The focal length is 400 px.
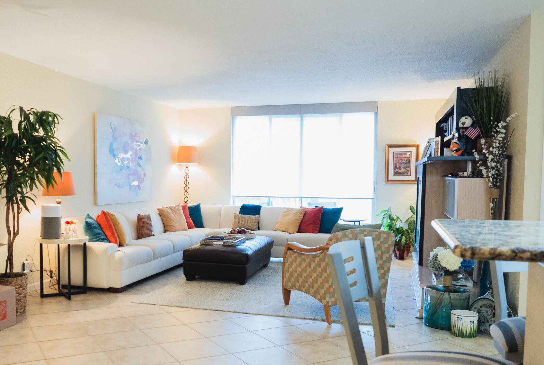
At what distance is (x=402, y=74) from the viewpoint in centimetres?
517

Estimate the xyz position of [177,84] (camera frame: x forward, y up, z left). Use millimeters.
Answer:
(5758, 1411, 1353)

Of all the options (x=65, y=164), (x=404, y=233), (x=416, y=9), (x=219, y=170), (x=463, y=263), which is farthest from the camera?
(x=219, y=170)

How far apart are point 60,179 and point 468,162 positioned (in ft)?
14.2

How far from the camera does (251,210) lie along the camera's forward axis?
6.87 m

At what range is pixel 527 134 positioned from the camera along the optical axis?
3357 millimetres

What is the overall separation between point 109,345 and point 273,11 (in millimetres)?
2947

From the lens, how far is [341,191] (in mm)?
7441

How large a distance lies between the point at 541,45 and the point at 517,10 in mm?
363

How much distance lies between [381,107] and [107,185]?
4.75 meters

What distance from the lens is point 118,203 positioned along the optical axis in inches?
242

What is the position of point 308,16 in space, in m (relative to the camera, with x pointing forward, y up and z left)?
(3.30, 1.37, -0.30)

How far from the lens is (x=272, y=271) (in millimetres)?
5672

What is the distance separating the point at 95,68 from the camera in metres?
4.87

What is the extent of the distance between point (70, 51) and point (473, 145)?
4.26 meters

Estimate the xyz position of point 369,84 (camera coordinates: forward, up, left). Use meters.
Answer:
(5.76, 1.42, -1.40)

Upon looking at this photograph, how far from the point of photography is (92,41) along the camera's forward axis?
3.92m

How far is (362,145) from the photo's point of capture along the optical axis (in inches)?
289

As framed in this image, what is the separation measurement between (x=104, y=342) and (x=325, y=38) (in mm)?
3293

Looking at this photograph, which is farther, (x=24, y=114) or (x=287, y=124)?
(x=287, y=124)

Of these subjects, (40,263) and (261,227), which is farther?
(261,227)

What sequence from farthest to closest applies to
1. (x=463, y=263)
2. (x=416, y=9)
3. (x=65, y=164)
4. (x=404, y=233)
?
(x=404, y=233), (x=65, y=164), (x=463, y=263), (x=416, y=9)
